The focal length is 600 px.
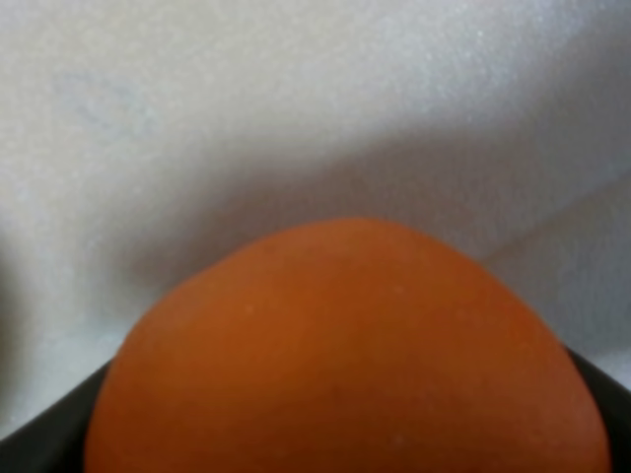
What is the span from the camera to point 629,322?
114mm
